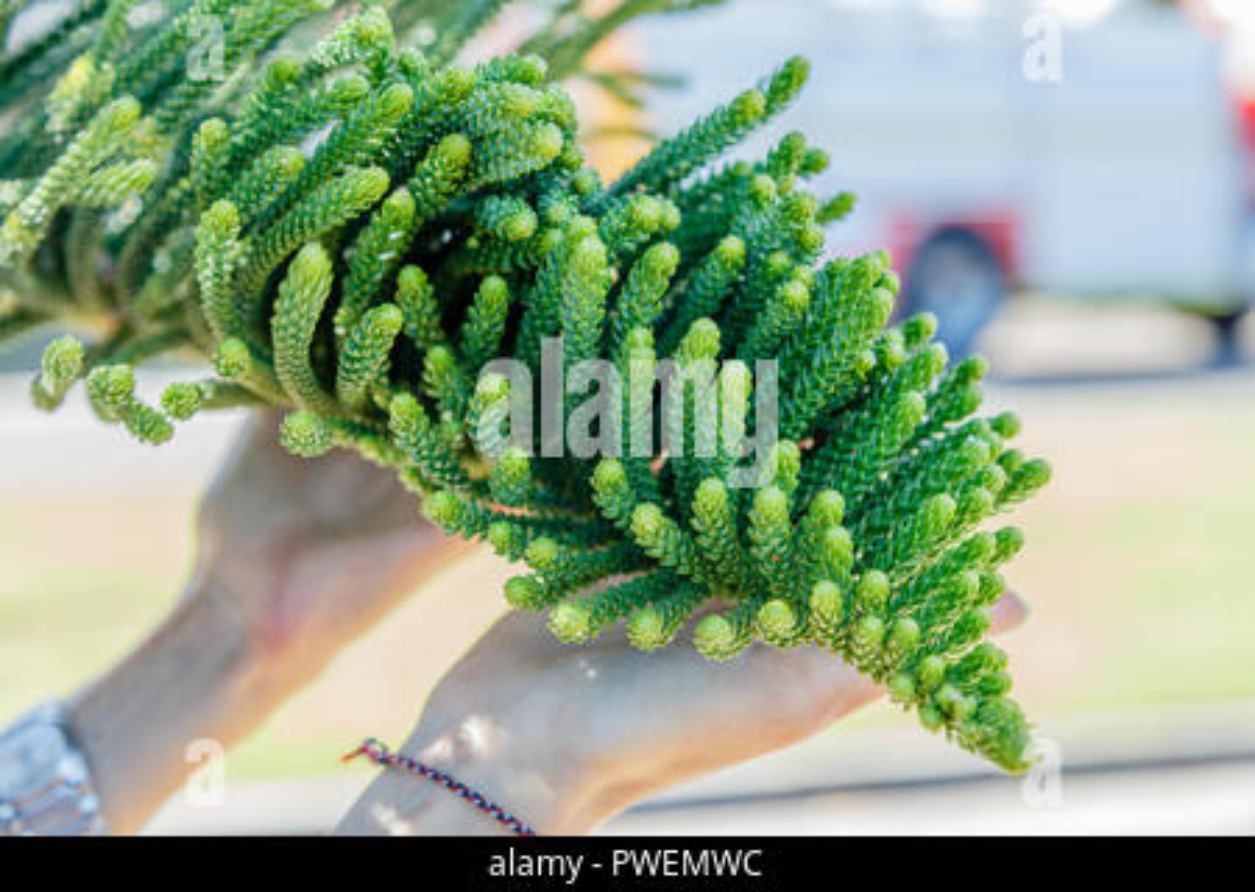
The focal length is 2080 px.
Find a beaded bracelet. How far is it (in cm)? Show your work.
Location: (439, 779)
Edges: (361, 745), (534, 832)
Apparent size = sqrt((534 - 361)^2 + (832 - 745)^2) = 194 px
True size ≈ 5.5 cm
Depth = focal length * true size / apparent size = 2080 * 5.5 / 194 = 59.0 cm
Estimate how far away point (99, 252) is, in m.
0.601
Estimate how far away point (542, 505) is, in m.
0.543
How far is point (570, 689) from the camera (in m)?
0.576
